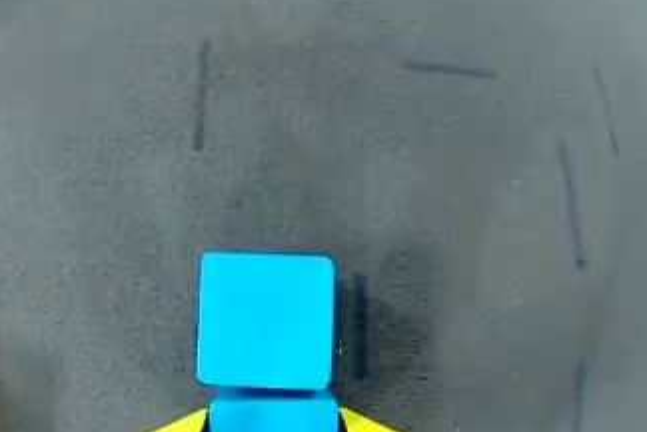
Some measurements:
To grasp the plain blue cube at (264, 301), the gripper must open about 0.029 m.
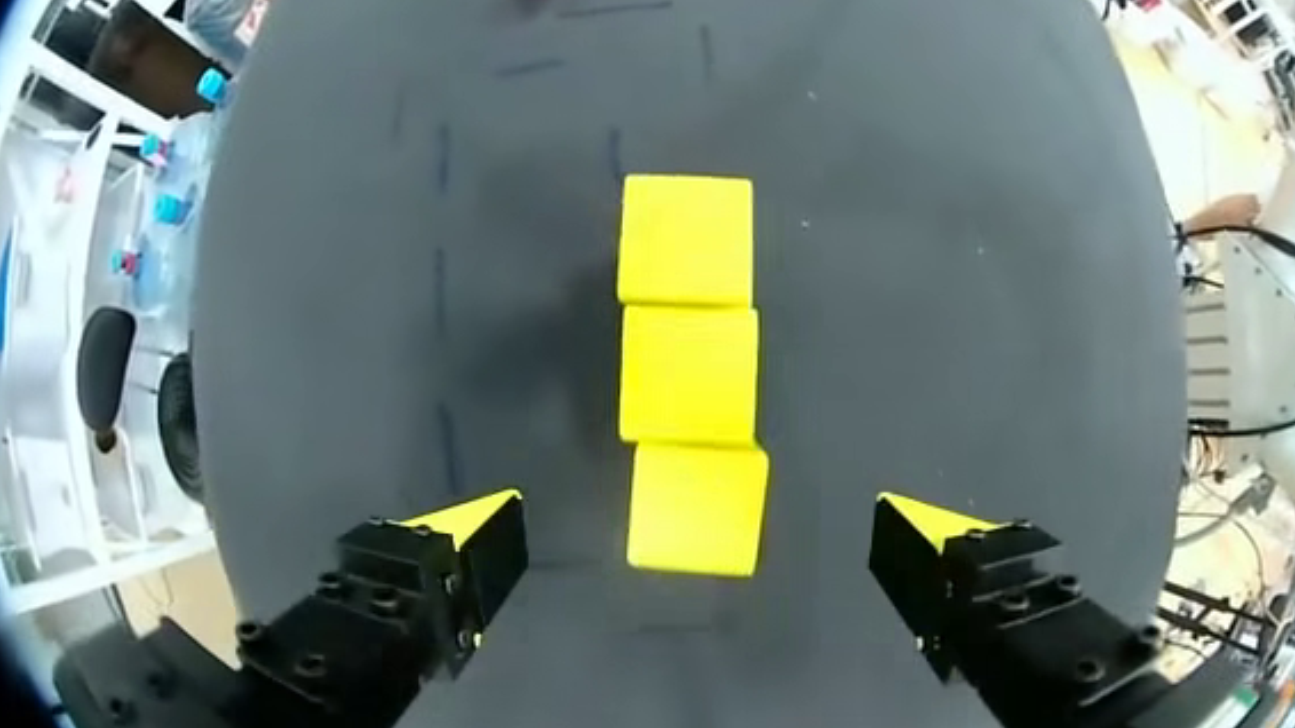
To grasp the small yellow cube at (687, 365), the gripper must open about 0.031 m.
